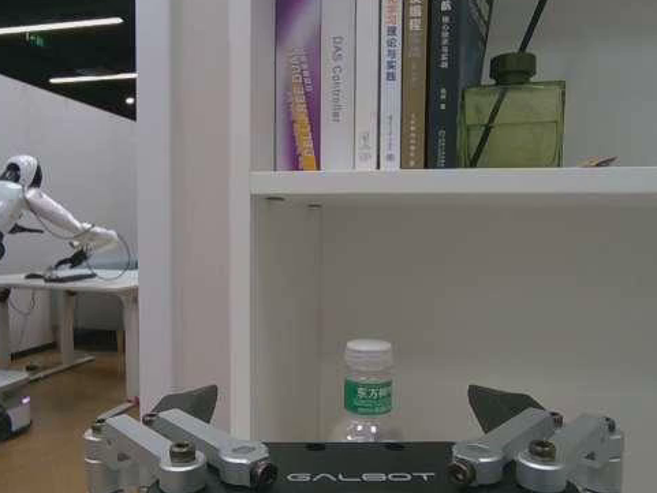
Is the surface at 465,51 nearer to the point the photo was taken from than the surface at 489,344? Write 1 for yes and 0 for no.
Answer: 1
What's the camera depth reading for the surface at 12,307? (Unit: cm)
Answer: 370.0
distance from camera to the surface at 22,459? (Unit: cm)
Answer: 224.8
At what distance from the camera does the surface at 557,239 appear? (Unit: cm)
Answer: 59.9
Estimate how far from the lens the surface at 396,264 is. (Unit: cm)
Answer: 64.0
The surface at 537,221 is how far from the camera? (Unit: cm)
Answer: 60.3
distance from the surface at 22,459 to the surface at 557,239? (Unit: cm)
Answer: 247.9
